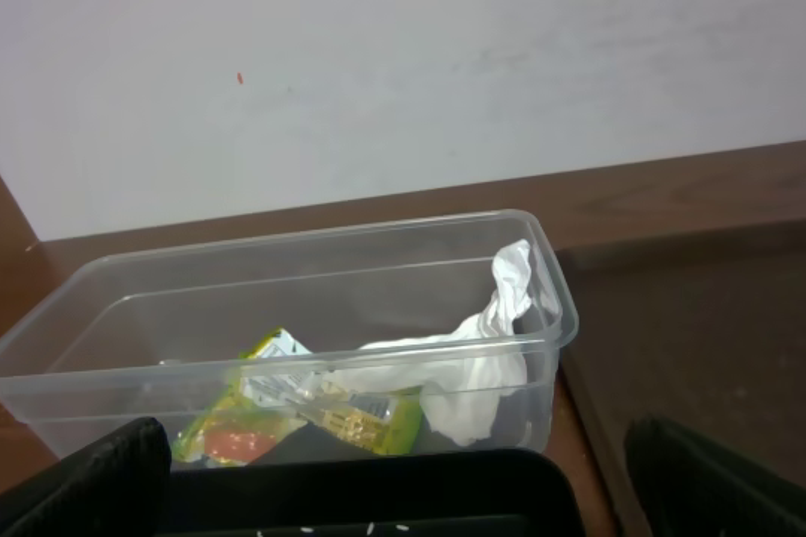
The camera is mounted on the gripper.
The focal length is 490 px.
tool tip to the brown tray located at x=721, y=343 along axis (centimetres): 19
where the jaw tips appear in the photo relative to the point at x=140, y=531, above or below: above
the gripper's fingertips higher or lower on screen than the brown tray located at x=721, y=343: lower
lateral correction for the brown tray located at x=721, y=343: right
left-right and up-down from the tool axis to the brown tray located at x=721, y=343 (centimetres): 21 to the right / 11 down
